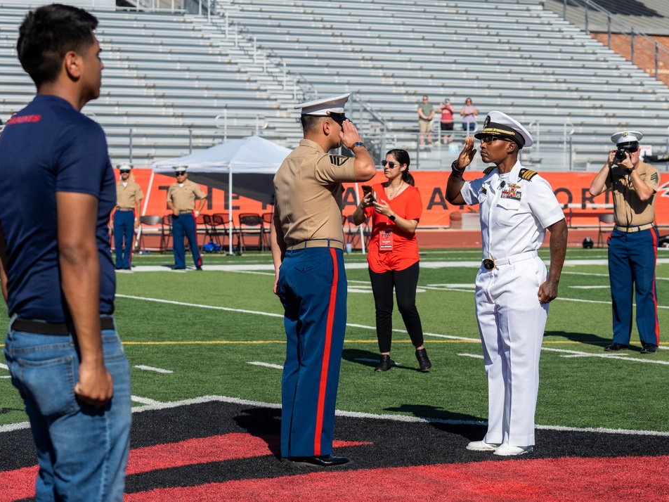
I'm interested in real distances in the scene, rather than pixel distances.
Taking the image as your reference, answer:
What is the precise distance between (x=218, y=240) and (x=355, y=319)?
1438cm

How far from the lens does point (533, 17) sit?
44.1m

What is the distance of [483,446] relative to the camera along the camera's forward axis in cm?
614

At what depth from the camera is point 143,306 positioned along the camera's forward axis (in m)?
14.2

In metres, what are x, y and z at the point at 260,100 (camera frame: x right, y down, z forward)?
(-2.28, -4.63, 33.79)

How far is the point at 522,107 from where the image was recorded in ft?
121

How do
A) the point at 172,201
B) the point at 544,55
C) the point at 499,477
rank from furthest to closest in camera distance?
the point at 544,55 → the point at 172,201 → the point at 499,477

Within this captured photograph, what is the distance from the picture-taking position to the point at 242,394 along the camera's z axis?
7971 mm

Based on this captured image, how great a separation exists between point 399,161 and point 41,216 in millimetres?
6516

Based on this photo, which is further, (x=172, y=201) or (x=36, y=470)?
(x=172, y=201)

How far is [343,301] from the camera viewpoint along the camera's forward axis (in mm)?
5812

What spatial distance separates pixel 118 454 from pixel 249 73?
108ft

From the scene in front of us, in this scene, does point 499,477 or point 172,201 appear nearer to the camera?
point 499,477

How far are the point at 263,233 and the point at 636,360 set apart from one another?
18.0 m

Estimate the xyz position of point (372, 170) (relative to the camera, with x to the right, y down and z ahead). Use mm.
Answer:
(187, -400, 5464)

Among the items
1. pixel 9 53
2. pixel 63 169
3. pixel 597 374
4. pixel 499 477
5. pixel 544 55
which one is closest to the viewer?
pixel 63 169

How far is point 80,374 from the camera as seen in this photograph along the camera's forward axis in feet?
9.72

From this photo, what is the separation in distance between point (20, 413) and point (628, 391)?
4.35 m

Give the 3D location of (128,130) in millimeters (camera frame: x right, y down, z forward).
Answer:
(-5723, -3344, 30520)

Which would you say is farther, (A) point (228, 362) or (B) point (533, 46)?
(B) point (533, 46)

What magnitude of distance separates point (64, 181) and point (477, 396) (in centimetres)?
548

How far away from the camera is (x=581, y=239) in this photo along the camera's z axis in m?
30.4

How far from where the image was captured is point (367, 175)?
543 cm
